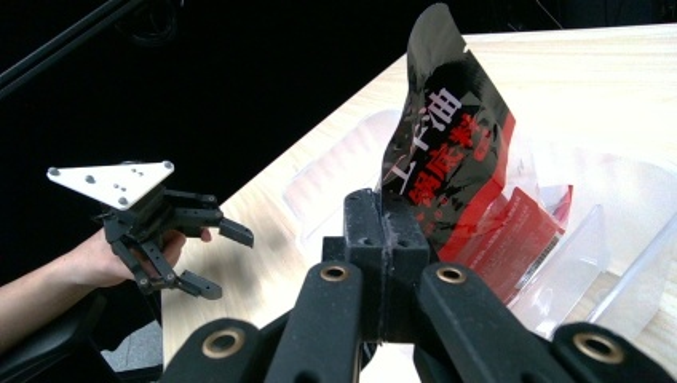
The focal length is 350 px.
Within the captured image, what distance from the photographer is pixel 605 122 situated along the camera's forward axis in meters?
0.29

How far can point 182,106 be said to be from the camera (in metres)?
1.03

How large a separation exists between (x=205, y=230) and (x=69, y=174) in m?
0.15

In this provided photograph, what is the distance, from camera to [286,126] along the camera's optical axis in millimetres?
1191

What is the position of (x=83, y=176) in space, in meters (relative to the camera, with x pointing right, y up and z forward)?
(-0.218, 0.013, 0.296)

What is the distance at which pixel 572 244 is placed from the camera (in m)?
0.17

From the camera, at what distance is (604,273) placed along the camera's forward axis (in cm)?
20.5

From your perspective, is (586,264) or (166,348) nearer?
(586,264)

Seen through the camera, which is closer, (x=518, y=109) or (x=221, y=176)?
(x=518, y=109)

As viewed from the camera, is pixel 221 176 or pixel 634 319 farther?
pixel 221 176

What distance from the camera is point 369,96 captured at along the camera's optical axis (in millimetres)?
568

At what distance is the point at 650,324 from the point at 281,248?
0.31 meters

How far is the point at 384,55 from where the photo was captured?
4.104 ft

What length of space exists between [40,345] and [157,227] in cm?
20.8

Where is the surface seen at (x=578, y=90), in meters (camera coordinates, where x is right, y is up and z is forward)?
(0.230, 0.097, 0.329)

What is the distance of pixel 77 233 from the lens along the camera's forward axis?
1.04 metres

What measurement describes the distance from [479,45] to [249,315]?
0.46 meters
